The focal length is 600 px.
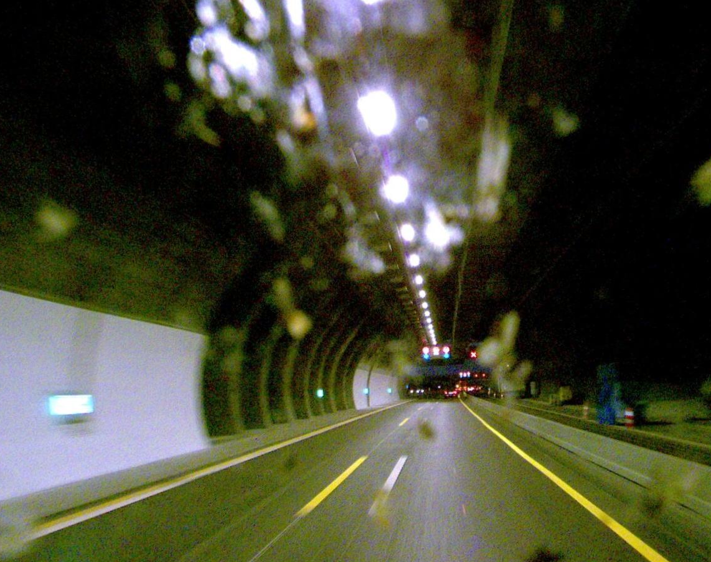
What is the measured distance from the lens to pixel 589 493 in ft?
25.5

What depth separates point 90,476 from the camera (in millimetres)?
10653

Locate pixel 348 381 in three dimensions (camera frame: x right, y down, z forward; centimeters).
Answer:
(-39, 713, 4353)

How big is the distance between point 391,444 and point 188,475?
683 cm

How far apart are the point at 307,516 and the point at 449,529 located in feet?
6.14

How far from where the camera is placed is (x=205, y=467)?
11756 millimetres

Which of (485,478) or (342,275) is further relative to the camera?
(342,275)

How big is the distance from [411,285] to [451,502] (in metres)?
26.8

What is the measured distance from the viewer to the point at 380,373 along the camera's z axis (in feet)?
192

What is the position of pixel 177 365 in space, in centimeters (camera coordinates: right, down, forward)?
(-426, 207, 1531)

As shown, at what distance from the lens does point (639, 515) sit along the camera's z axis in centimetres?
634

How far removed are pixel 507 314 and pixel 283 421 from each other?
2897cm

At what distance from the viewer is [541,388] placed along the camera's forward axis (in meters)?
61.8

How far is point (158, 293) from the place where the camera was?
1363 centimetres

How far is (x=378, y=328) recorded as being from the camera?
43847mm

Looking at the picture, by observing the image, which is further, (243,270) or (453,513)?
(243,270)

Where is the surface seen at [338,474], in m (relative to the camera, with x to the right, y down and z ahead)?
(-0.29, 3.34, 10.35)

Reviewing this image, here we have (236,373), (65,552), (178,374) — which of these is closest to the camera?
(65,552)

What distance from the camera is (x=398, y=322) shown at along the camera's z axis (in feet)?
146

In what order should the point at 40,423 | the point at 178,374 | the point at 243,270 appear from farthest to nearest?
the point at 243,270
the point at 178,374
the point at 40,423

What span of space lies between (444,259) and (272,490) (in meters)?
22.9

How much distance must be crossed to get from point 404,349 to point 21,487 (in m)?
56.4

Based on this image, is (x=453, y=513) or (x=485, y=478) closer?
(x=453, y=513)
